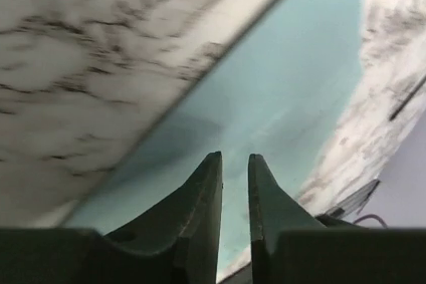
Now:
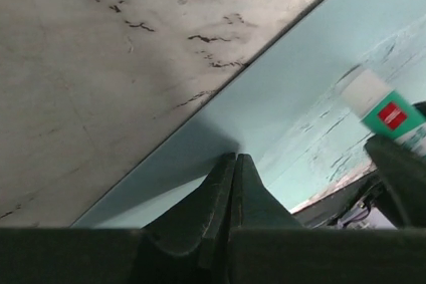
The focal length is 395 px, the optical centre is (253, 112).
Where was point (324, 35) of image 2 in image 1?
[186, 134]
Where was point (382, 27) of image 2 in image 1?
[247, 117]
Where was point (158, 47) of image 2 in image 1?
[11, 172]
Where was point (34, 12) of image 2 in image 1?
out of view
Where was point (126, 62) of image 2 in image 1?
out of view
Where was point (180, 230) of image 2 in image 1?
on the gripper
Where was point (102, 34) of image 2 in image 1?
out of view
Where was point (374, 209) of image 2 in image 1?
hidden
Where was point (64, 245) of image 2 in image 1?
on the gripper
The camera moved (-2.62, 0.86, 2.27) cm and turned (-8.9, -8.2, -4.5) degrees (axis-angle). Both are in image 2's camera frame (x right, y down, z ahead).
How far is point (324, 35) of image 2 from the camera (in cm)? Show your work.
Match in image 1: (186, 134)
Lens distortion: small
With the camera's turn undone = (186, 134) rotated by (8.9, 8.2, 4.5) degrees = (244, 69)
Parallax in x = 244 − 324 = -80 px
Pixels from centre = 244 − 253 = -9 px
Depth = (focal length × move right − pixels from centre × move ahead) ÷ parallax = (395 × (-2.62) − (-9) × 2.27) ÷ (-80) = (-1034.9 − (-20.43)) ÷ (-80) = -1014.47 ÷ (-80) = 12.7 cm
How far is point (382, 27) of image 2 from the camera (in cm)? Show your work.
Match in image 1: (247, 117)
Lens distortion: small
With the camera's turn undone = (247, 117) rotated by (8.9, 8.2, 4.5) degrees = (306, 57)
Parallax in x = 306 − 382 = -76 px
Pixels from centre = 306 − 253 = 53 px
Depth = (focal length × move right − pixels from centre × move ahead) ÷ parallax = (395 × (-2.62) − 53 × 2.27) ÷ (-76) = (-1034.9 − 120.31) ÷ (-76) = -1155.21 ÷ (-76) = 15.2 cm
